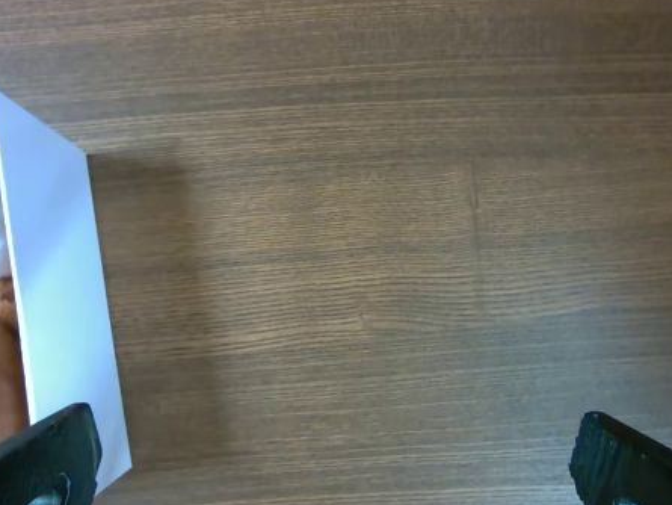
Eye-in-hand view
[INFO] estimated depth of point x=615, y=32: 329 mm.
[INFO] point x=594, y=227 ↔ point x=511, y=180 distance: 61 mm.
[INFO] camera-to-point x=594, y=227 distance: 309 mm.
